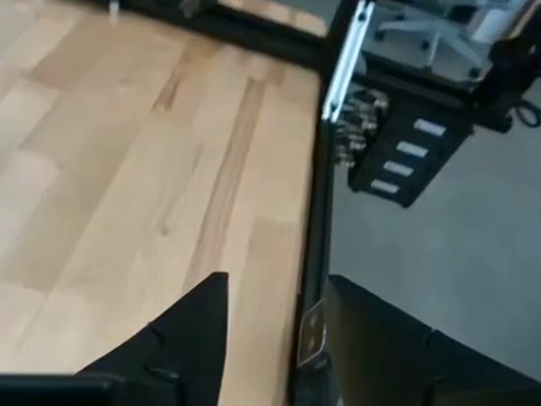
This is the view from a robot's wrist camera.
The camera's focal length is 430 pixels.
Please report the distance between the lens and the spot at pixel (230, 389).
31.2 cm

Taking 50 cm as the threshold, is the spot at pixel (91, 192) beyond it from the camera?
no

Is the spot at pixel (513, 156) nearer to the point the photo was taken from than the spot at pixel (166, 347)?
no

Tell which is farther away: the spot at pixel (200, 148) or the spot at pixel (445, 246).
the spot at pixel (445, 246)

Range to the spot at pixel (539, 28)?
57.0 cm

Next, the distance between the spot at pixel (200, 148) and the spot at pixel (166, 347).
41.5 cm

